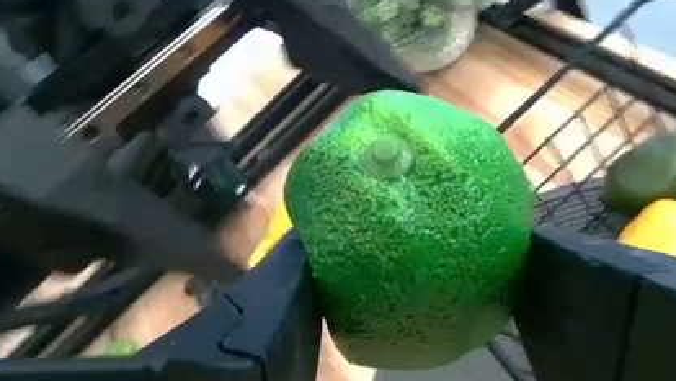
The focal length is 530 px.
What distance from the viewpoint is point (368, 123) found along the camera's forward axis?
88mm

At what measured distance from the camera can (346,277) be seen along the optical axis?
0.087 m

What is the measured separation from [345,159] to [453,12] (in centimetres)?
41.7

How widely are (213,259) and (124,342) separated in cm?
51.3

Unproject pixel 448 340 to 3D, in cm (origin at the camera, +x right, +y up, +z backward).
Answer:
(1.9, -2.6, -9.2)

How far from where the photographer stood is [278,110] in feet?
2.083

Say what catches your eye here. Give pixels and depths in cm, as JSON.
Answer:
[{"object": "lime", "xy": [410, 215], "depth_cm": 8.2}]

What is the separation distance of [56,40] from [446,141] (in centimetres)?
12.0

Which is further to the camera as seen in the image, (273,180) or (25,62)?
(273,180)

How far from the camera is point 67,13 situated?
147 millimetres

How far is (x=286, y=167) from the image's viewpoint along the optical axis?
0.598 m

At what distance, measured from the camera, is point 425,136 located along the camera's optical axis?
0.084 m

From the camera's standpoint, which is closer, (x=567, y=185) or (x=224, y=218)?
(x=567, y=185)

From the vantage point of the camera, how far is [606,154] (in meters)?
0.406

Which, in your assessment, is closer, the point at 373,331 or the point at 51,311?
the point at 373,331

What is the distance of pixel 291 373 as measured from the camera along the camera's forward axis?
0.230ft

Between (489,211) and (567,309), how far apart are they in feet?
0.062

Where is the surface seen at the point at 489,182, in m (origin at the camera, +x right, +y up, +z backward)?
(0.025, 0.001, -0.086)
